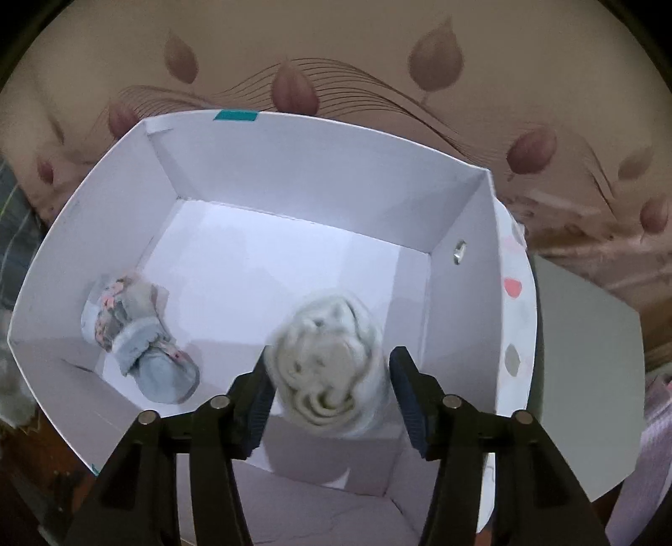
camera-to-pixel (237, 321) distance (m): 0.198
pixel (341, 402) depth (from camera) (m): 0.081
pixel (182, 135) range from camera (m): 0.168
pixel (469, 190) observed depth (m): 0.154
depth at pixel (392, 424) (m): 0.171
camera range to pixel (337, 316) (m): 0.097
